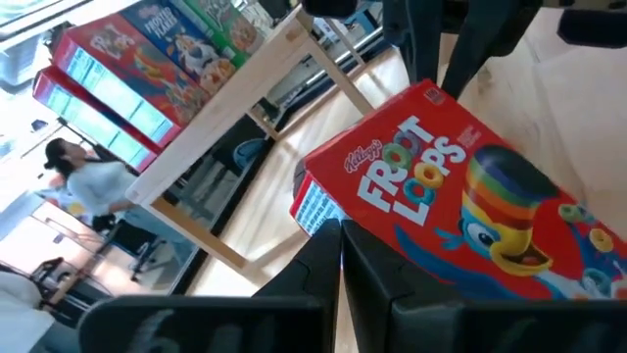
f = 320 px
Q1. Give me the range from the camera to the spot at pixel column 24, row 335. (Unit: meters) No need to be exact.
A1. About 1.91 m from the camera.

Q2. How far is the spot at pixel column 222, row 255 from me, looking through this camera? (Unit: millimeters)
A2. The camera is 388 mm from the spot at pixel column 222, row 255.

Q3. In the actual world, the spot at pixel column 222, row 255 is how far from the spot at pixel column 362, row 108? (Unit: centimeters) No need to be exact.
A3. Approximately 25 cm.

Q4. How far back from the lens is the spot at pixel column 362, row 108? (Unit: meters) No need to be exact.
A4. I'd estimate 0.28 m.

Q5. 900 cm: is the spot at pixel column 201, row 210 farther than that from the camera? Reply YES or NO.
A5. NO

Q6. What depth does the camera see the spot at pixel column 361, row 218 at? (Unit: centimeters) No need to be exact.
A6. It's 10 cm away.

